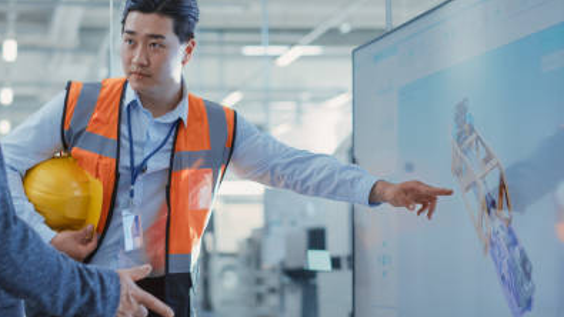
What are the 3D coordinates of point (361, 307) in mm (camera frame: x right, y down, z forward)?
(211, 393, 2270)

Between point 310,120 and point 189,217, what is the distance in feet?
24.5

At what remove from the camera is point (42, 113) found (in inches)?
78.5

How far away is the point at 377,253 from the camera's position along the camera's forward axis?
2.22m

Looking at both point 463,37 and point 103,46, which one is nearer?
point 463,37

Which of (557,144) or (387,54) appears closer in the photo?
(557,144)

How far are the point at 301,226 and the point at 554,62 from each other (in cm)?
666

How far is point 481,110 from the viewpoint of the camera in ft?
5.90

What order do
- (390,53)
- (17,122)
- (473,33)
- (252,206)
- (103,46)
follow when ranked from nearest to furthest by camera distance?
(473,33)
(390,53)
(103,46)
(17,122)
(252,206)

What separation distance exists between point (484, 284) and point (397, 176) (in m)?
0.44

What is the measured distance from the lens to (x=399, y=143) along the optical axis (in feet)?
7.02

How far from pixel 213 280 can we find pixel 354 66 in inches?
340

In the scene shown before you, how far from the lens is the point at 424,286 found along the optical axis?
1999 mm

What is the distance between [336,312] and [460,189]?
5027 mm

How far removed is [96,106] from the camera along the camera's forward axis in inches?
79.5

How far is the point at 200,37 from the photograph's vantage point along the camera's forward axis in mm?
13402

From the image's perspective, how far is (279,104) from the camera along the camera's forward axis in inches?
744

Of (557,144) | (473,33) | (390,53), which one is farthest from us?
(390,53)

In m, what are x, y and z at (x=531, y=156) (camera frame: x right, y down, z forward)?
(0.47, 0.00, 1.63)

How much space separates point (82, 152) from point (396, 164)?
765mm

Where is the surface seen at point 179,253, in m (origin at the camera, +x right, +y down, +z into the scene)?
(-0.23, 0.22, 1.95)

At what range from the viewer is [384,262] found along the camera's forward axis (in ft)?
7.15
